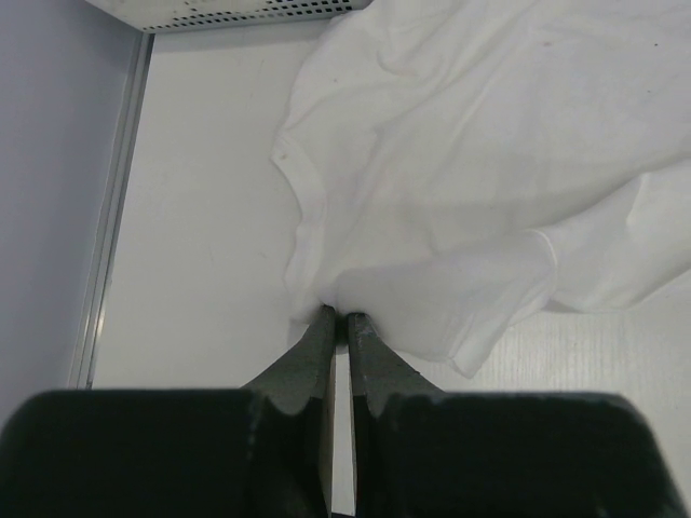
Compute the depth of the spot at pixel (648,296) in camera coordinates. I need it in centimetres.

32.4 cm from the camera.

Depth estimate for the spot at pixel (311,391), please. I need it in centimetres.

Approximately 7.6 cm.

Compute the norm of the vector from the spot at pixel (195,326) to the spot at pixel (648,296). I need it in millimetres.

About 396 mm apart.

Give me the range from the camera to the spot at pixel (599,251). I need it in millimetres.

Approximately 320 mm.

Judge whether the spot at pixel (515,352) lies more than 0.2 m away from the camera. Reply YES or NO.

YES.

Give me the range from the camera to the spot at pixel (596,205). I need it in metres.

The depth is 0.336 m.

